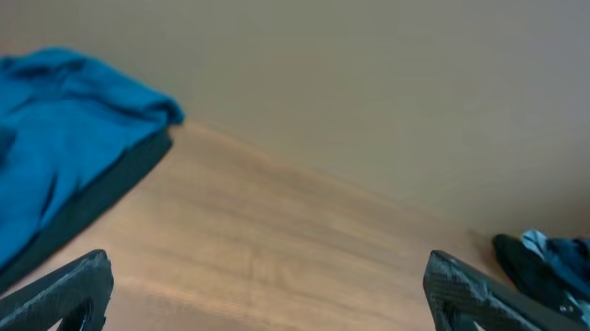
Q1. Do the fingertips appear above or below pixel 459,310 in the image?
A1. above

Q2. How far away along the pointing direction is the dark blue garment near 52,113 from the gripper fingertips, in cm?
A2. about 32.4 centimeters

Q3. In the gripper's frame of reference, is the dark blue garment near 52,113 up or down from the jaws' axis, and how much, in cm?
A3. down 6.5 centimeters

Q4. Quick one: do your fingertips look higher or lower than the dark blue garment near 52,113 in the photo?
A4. lower

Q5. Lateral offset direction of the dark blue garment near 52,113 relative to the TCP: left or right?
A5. left

